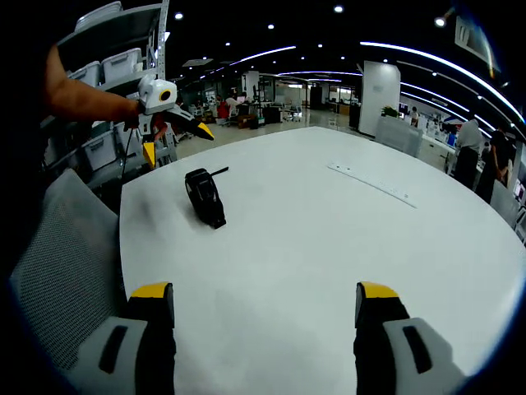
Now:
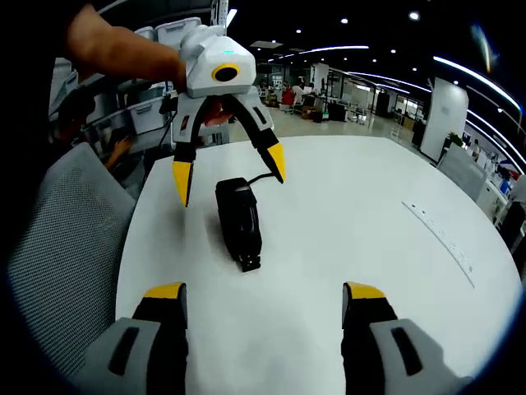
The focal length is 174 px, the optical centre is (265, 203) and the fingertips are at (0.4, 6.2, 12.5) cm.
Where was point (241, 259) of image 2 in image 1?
[213, 224]
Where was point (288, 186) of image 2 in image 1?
[241, 179]
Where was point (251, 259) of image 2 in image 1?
[220, 220]
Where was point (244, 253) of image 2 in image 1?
[214, 217]
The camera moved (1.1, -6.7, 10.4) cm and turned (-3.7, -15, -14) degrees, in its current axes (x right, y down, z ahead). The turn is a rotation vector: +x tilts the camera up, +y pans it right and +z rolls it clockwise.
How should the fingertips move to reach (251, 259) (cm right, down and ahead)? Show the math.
Match in image 1: (220, 220)
Lens distortion: small
Corrected for the turn = (220, 220) rotated by (3.7, 15, 14) degrees = (265, 203)
Disparity in y = 203 − 259 = -56 px
Pixels from centre = 203 − 203 = 0 px
Depth = (focal length × move down − pixels from centre × move ahead) ÷ disparity = (174 × (-6.7) − 0 × 10.4) ÷ (-56) = (-1165.8 − 0) ÷ (-56) = -1165.8 ÷ (-56) = 20.8 cm
Right of the camera ≈ -1.8 cm
Down from the camera ≈ 6.9 cm
From the fingertips = (right, down, depth) − fingertips = (-1.8, 6.9, 20.8) − (0.4, 6.2, 12.5) = (-2.2, 0.7, 8.3) cm
Would the fingertips close on that exact spot? no
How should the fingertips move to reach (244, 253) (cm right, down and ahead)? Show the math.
Match in image 1: (214, 217)
Lens distortion: small
Corrected for the turn = (214, 217) rotated by (3.7, 15, 14) degrees = (260, 199)
Disparity in y = 199 − 253 = -54 px
Pixels from centre = 199 − 203 = -4 px
Depth = (focal length × move down − pixels from centre × move ahead) ÷ disparity = (174 × (-6.7) − (-4) × 10.4) ÷ (-54) = (-1165.8 − (-41.6)) ÷ (-54) = -1124.2 ÷ (-54) = 20.8 cm
Right of the camera ≈ -2.6 cm
Down from the camera ≈ 6.3 cm
From the fingertips = (right, down, depth) − fingertips = (-2.6, 6.3, 20.8) − (0.4, 6.2, 12.5) = (-3.0, 0.1, 8.3) cm
Would the fingertips close on that exact spot? no
